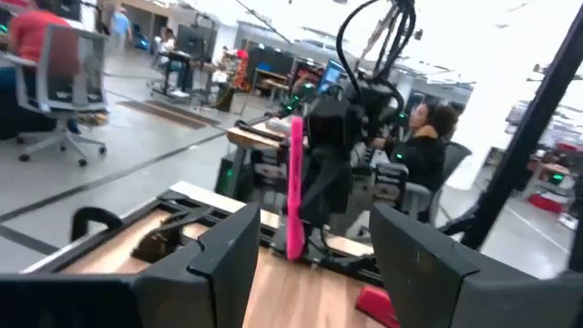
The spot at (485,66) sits 433.9 cm from the camera.
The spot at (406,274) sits 7.9 cm from the camera.
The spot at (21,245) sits 165.1 cm from the camera.
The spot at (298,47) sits 511.6 cm from the camera.
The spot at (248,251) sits 8.6 cm from the camera.
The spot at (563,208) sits 483.1 cm from the camera.
